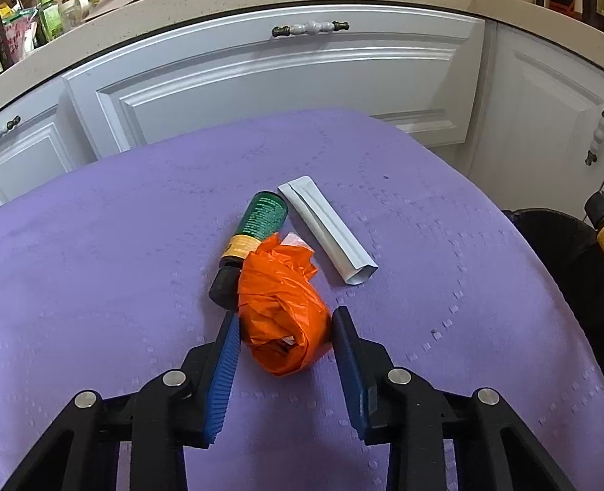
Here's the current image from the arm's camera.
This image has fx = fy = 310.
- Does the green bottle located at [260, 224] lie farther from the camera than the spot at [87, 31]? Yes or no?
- no
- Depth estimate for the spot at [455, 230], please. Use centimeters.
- Looks like 17.3 cm.
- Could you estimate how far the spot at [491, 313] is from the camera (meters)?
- Its depth is about 0.133 m.
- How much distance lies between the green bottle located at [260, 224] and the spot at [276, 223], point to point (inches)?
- Around 0.4 in.
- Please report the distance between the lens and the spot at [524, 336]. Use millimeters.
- 120 mm or so.
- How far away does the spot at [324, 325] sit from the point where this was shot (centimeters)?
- That's 10.8 cm.
